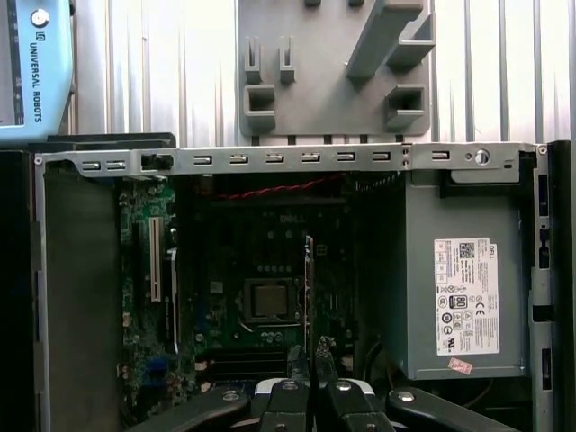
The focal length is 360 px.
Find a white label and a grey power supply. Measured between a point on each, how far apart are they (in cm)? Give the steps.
White label: at (467, 292), depth ~ 23.6 cm
Grey power supply: at (459, 271), depth ~ 23.6 cm
Difference in the image plane ~ 1.5 cm
Depth difference = 23.6 - 23.6 = 0.0 cm
Total distance = sqrt(difference in the image plane**2 + depth difference**2) = sqrt(1.5**2 + 0.0**2) = 1.5 cm
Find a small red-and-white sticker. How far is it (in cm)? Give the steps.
Position in the image: (461, 365)
Edge pixels: (449, 362), (472, 370)
Apparent span = sqrt((472 - 449)**2 + (370 - 362)**2) = 24 px
Real span ~ 1.6 cm
Depth = focal length * real span / apparent span = 360 * 1.6 / 24 = 24.0 cm
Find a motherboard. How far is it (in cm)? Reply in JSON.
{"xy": [271, 219], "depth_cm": 37.4}
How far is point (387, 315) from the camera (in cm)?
28.2
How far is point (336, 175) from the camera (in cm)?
23.2
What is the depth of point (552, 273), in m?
0.225
